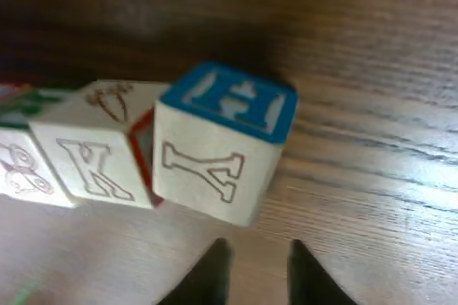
pointing at the green-edged block: required horizontal and vertical move
Measure in millimeters. Number only. Use signs: + is right and up.

(-76, 47)

how far is the green-edged block in front of gripper along the direction its pointing
Measure in millimeters. Number only.

10

